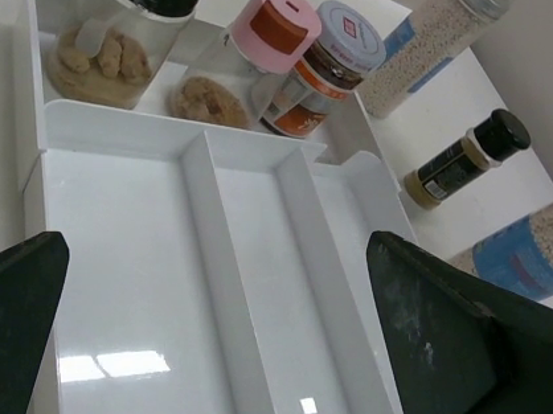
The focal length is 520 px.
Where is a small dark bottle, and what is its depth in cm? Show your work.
Location: (500, 135)
Endpoints: (409, 194), (521, 123)
Apparent span = √((521 - 409)² + (194 - 123)²) = 133 px
True span ≈ 10.9 cm
Depth = focal length · true span / apparent span = 520 · 10.9 / 133 = 42.6 cm
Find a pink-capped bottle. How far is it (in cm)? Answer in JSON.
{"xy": [277, 25], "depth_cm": 29.6}
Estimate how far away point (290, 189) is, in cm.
37.1
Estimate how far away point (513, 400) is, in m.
0.072
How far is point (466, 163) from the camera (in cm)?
43.8
